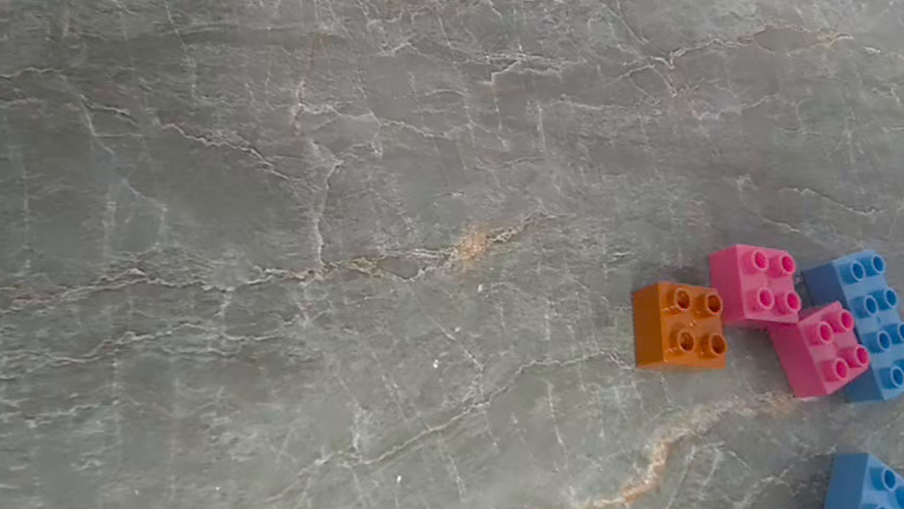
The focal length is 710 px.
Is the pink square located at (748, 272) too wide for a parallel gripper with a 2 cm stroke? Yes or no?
Yes
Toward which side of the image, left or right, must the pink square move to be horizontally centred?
left
